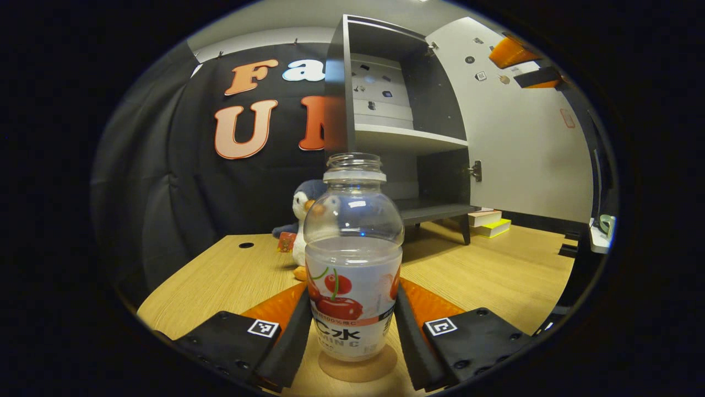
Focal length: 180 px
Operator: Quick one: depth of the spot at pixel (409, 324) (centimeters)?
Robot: ~7.2 cm
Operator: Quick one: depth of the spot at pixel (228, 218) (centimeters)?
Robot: ~65.7 cm
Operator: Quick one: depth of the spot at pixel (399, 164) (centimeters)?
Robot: ~61.2 cm
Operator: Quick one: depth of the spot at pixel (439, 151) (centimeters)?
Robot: ~50.2 cm
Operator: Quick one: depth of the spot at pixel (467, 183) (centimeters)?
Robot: ~41.8 cm
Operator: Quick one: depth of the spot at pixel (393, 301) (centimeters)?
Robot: ~10.0 cm
